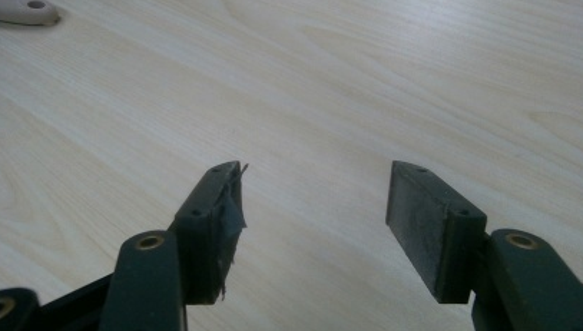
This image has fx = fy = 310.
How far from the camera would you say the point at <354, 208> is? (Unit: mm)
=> Somewhere near 162 mm.
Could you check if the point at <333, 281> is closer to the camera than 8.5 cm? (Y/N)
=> N
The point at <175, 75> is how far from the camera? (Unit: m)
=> The point at <175, 75> sits about 0.210 m away.
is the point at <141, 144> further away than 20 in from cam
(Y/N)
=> N
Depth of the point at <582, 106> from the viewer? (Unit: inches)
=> It's roughly 6.7 in from the lens.
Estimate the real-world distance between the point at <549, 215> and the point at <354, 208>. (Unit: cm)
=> It's about 9.2 cm.
